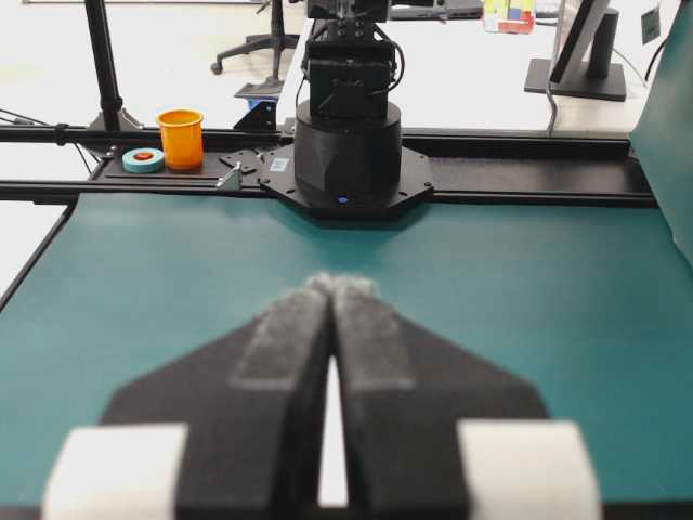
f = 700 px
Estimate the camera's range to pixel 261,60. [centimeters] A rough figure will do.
350 centimeters.
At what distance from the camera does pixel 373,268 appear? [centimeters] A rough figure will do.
69 centimeters.
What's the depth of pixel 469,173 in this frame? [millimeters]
880 millimeters.
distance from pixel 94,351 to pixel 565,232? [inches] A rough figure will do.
19 inches.
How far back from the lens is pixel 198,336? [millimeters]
595 millimeters.
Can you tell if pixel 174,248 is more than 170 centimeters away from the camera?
Nope.
